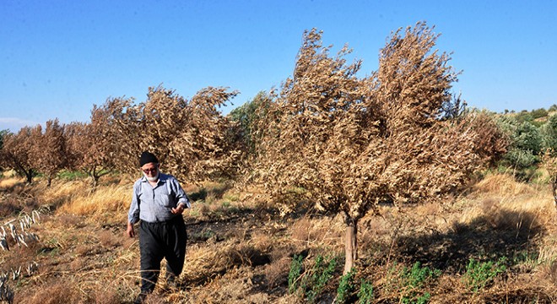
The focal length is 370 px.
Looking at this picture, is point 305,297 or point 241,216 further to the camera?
point 241,216

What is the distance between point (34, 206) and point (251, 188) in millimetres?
11292

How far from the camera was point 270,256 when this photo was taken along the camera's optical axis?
6172mm

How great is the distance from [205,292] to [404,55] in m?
4.78

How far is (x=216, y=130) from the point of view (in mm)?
8211

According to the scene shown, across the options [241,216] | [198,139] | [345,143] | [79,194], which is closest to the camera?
[345,143]

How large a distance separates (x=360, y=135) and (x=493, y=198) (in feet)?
26.9

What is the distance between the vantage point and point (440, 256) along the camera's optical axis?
6.00m

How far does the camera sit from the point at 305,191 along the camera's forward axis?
15.1 feet

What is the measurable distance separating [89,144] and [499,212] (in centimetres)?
1509

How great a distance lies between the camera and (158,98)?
8492 millimetres

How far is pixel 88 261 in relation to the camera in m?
6.45

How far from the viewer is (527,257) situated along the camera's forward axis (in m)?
5.55

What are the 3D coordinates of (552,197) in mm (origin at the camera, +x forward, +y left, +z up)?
(9523, -7090, -1169)

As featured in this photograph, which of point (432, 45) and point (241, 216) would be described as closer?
point (432, 45)

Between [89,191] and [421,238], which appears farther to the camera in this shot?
[89,191]

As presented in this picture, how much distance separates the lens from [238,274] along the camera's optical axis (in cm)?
545

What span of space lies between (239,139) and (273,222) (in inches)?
83.2

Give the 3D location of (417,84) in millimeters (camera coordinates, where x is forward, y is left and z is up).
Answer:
(5410, -2042, 987)

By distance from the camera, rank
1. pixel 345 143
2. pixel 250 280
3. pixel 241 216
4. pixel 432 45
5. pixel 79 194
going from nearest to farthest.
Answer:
1. pixel 345 143
2. pixel 250 280
3. pixel 432 45
4. pixel 241 216
5. pixel 79 194

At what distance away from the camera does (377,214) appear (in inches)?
175

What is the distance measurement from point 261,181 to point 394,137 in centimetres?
173

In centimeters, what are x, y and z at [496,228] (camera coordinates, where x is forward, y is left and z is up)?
(764, -453, -159)
